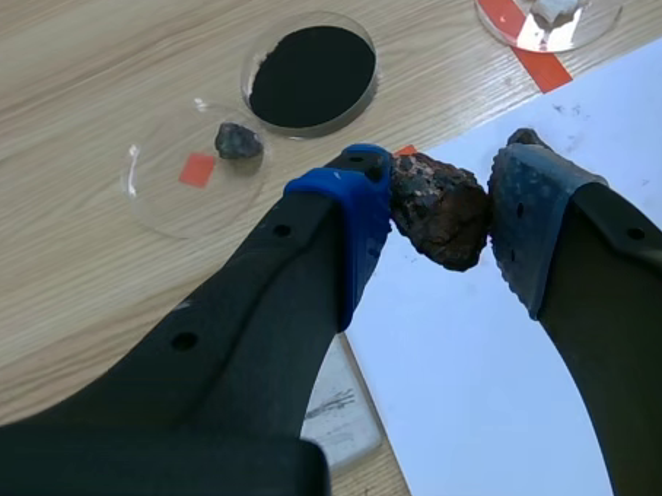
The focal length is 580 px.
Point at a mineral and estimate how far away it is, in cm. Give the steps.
Pixel: (439, 213)
Edge pixels: (419, 252), (452, 165)
Apparent size = sqrt((452 - 419)**2 + (252 - 165)**2) = 93 px
Real size ~ 2.4 cm
Distance = focal length * real size / apparent size = 580 * 2.4 / 93 = 15.0 cm
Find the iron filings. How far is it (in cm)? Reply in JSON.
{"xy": [311, 76], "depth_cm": 37.1}
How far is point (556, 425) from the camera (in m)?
0.26
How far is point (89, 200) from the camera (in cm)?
36.1
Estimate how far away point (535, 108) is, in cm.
33.7
